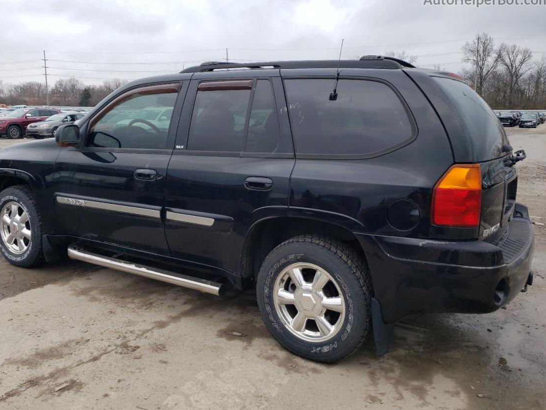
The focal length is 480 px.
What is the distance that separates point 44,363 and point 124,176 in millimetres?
1469

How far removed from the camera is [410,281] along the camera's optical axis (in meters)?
2.78

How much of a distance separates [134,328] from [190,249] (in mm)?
715

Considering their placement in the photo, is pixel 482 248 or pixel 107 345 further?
pixel 107 345

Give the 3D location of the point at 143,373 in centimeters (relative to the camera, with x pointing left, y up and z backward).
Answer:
(81, -104, -299)

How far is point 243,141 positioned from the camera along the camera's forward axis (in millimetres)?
3384

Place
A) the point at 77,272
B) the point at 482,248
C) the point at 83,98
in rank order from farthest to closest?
the point at 83,98 → the point at 77,272 → the point at 482,248

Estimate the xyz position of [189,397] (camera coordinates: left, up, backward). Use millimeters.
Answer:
(475, -1098, -2755)

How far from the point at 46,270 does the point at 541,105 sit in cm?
8921

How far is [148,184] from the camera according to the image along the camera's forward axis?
12.1 feet

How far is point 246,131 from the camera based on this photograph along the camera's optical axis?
3389mm

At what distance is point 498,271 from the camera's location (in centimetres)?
267

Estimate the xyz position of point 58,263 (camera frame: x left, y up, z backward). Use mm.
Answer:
(2218, -606, -4954)

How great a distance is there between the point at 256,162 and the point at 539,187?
29.1ft

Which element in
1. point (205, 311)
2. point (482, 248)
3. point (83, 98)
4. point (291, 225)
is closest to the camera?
point (482, 248)

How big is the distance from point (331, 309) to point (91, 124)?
265cm

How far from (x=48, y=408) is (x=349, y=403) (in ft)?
5.46

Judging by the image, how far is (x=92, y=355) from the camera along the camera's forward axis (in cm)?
319

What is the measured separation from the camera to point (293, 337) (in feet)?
10.5

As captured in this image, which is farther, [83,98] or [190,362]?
[83,98]

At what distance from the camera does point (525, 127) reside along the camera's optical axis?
46.4m

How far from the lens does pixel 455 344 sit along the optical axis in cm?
347
